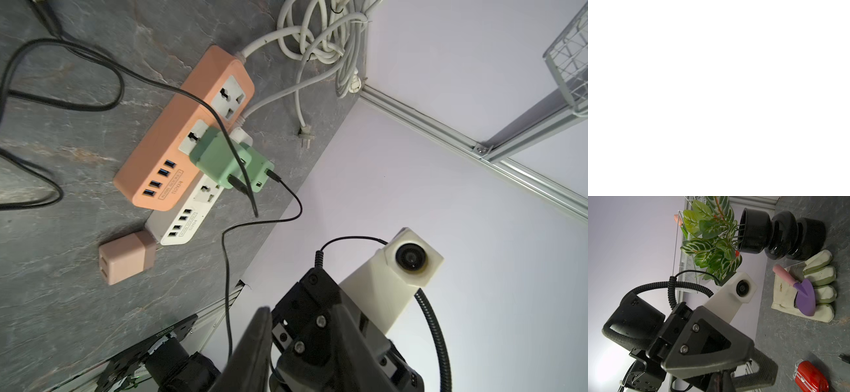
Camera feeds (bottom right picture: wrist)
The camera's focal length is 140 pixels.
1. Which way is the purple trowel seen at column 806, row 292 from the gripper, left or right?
Right, no doubt.
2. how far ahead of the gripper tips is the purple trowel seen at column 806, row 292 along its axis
25.2 cm from the fingertips.
